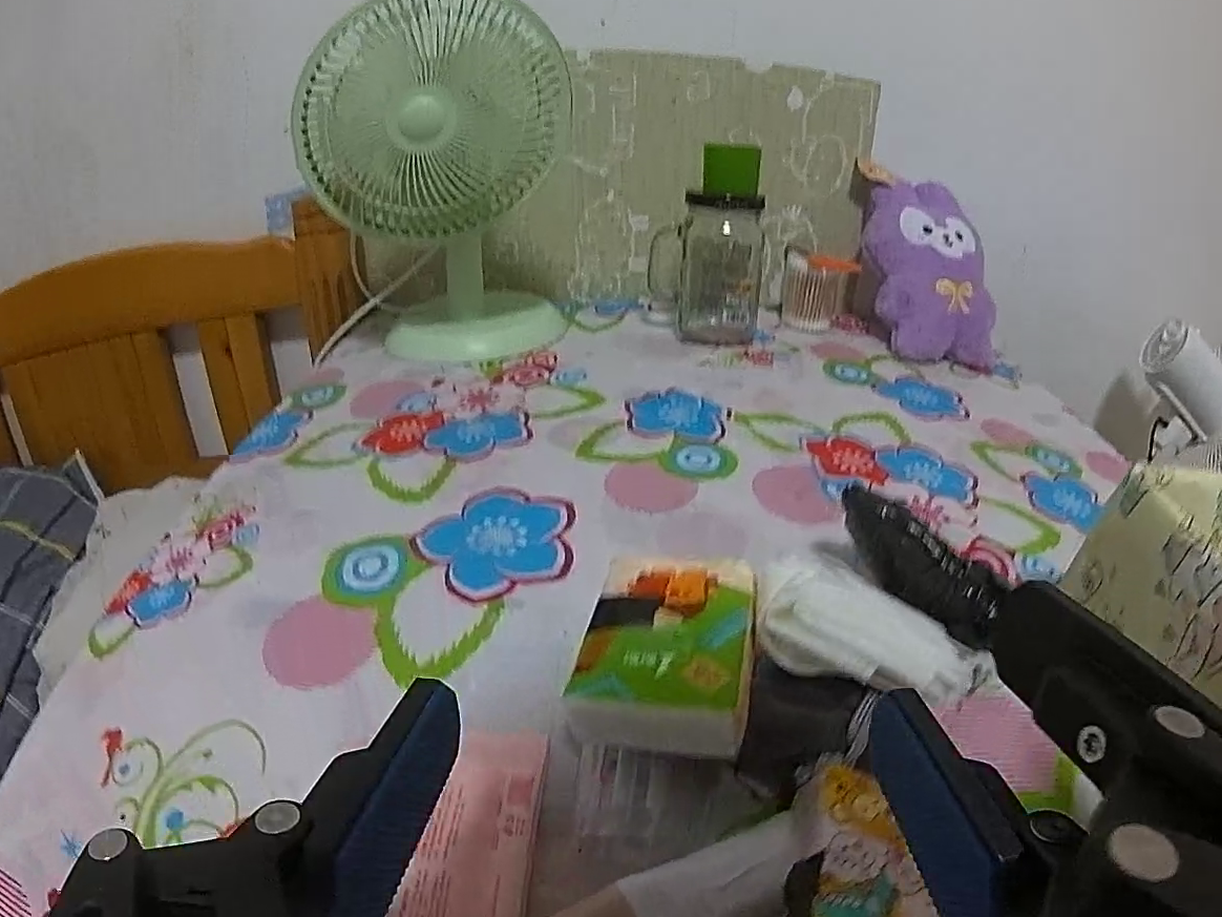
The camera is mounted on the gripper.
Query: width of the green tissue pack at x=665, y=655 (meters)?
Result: The green tissue pack at x=665, y=655: about 0.054 meters.
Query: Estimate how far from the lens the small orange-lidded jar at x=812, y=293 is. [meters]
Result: Estimated at 0.619 meters.
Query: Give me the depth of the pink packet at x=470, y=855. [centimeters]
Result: The camera is 17.3 centimeters from the pink packet at x=470, y=855.
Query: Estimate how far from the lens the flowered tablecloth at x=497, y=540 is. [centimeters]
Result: Roughly 32.2 centimeters.
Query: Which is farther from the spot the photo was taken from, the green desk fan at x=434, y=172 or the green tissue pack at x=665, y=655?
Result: That's the green desk fan.
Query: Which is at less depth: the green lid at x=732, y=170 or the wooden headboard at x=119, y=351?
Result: The closer one is the green lid.
